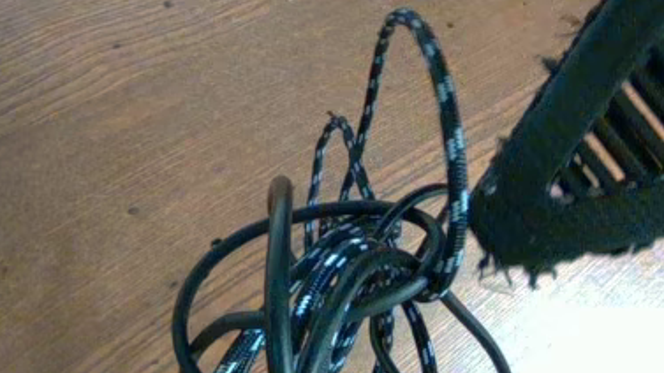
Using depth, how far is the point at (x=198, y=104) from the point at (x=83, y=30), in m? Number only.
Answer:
0.084
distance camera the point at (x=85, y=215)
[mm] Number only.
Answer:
306
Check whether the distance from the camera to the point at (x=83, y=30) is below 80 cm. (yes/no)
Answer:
yes
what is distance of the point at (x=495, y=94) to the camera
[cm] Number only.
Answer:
43.3
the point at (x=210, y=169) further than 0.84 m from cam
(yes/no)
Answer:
no
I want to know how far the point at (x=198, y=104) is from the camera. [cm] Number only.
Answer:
35.5
